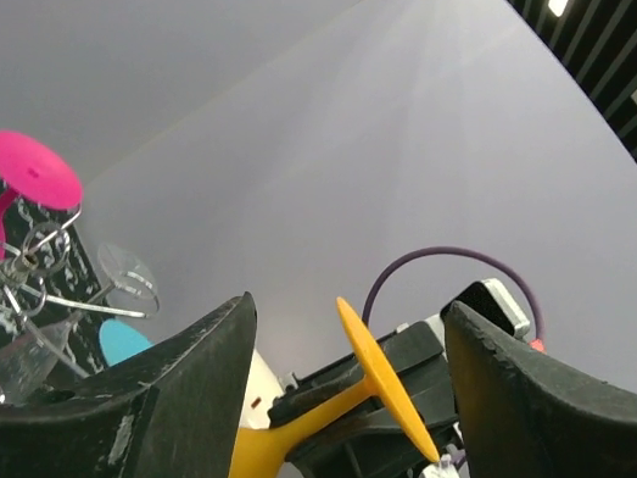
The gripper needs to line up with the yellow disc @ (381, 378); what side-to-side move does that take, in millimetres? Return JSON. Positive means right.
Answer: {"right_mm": 12}
